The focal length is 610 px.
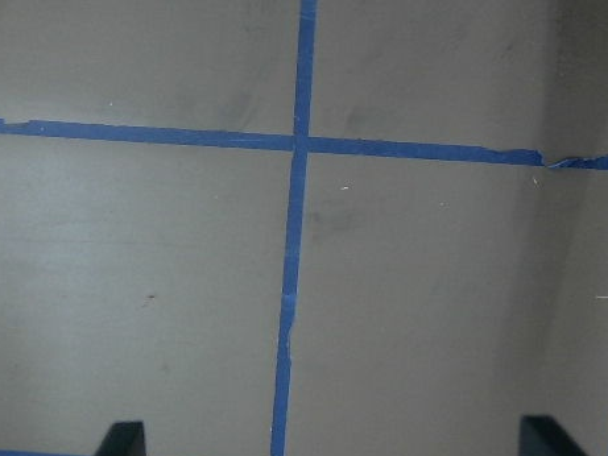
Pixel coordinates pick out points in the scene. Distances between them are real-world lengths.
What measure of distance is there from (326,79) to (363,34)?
3.5 cm

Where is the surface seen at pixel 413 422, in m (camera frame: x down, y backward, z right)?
(0.138, -0.439, 0.077)

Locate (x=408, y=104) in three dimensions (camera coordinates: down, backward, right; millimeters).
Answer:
(-78, -384, 66)

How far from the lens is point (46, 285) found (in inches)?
16.27

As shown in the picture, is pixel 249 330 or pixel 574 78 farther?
pixel 249 330

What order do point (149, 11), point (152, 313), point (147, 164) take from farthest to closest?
point (152, 313) > point (147, 164) > point (149, 11)

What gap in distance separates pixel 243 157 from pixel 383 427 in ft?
0.708

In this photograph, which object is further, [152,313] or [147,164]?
[152,313]

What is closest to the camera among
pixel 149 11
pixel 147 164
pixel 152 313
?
pixel 149 11

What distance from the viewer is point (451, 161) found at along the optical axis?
392 mm

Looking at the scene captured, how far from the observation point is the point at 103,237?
405 millimetres

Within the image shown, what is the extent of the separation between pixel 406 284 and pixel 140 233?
0.181m

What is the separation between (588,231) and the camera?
0.404 metres

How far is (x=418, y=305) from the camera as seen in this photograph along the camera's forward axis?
41.7 cm

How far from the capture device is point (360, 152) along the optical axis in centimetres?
39.1

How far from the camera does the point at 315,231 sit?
404 mm

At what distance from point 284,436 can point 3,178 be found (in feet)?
0.862

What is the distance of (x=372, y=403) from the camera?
435 mm

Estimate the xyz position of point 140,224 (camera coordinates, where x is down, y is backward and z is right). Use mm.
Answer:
(-2, -403, -109)

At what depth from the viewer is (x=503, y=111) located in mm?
384

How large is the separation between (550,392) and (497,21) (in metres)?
0.254

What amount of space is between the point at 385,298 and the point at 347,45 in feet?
0.552

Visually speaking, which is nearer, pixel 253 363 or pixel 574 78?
pixel 574 78
